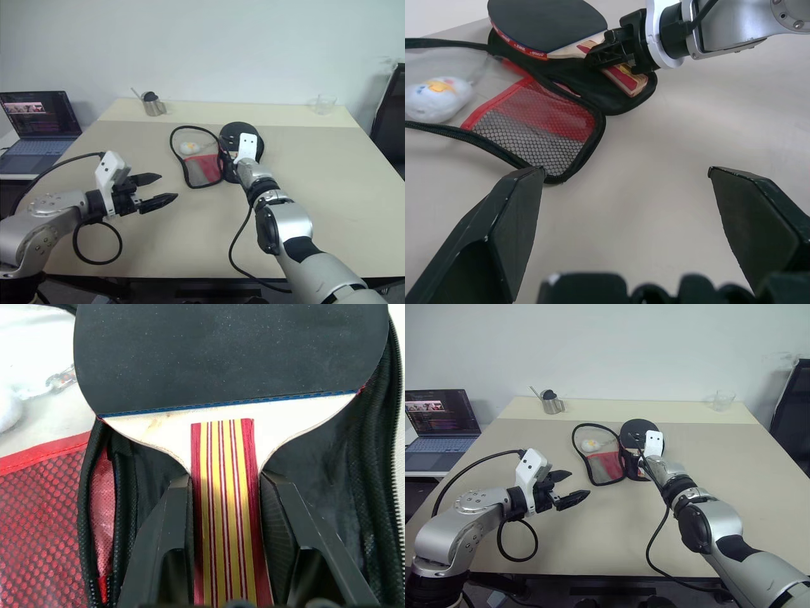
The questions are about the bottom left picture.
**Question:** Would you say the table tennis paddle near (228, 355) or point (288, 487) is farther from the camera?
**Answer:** The table tennis paddle near (228, 355)

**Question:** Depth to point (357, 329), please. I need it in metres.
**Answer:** 0.105 m

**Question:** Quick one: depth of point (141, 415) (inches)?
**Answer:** 4.2 in

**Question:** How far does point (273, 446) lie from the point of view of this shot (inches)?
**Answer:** 3.6 in

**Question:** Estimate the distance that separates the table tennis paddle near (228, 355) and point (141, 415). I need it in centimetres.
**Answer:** 4.6 cm

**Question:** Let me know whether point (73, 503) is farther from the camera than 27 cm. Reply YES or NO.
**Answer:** NO

